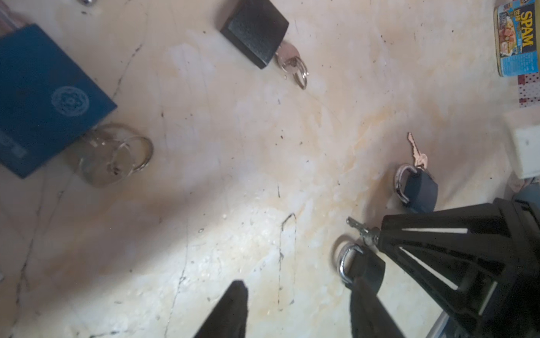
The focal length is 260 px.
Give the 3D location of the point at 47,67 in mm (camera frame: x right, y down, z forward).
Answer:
(-76, -33, 95)

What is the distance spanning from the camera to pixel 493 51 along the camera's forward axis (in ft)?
1.054

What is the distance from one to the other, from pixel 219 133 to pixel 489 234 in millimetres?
176

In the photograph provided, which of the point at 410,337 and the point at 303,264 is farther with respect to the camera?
the point at 410,337

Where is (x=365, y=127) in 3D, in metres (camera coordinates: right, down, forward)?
(0.078, -0.031, 0.198)

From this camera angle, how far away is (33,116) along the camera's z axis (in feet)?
0.311

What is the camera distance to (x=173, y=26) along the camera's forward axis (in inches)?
4.91

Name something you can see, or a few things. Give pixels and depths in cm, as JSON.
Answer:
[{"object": "black padlock", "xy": [256, 25], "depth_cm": 13.2}]

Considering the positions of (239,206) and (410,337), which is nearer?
(239,206)

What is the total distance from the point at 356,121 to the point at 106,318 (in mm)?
180

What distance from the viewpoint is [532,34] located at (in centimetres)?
28.9

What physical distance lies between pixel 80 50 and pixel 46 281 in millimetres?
85

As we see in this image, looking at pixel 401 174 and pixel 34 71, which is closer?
pixel 34 71

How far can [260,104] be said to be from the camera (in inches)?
5.93

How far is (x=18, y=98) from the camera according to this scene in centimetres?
9.3

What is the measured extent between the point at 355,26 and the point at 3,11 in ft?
0.615

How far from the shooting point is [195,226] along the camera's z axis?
139mm

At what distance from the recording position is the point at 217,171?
14.2cm
